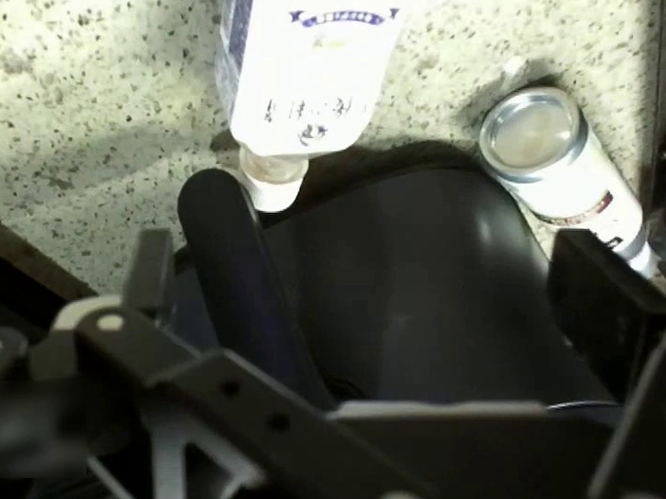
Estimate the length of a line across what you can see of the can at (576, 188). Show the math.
Actual span ~ 4.8 cm
Opposite edges: (536, 217), (613, 163)
Span in pixels = sqrt((613 - 536)**2 + (217 - 163)**2) = 94 px
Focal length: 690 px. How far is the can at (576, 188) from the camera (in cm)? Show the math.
Depth = focal length * actual span / span in pixels = 690 * 4.8 / 94 = 35.2 cm
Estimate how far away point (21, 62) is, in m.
0.290
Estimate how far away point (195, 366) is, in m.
0.096
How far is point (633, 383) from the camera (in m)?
0.130
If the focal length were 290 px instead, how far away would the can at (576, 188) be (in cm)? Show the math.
Depth = focal length * actual span / span in pixels = 290 * 4.8 / 94 = 14.8 cm
